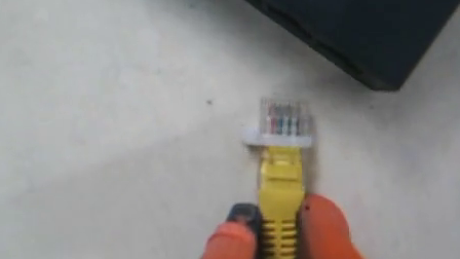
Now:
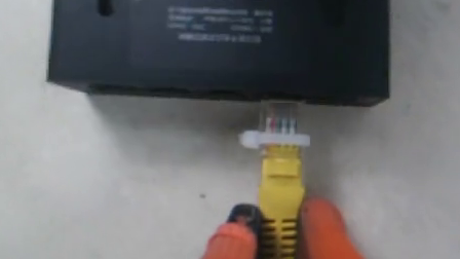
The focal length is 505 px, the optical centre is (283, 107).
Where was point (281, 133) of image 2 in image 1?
moved
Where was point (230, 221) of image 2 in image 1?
on the gripper
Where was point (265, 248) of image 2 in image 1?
moved
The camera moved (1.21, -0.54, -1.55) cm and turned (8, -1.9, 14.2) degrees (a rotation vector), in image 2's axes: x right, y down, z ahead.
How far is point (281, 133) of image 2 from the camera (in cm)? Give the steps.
In image 1: it moved, so can't triangulate
Depth ≈ 12.8 cm
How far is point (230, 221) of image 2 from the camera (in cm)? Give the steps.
In image 1: it moves with the camera, so can't triangulate
Depth ≈ 10.5 cm
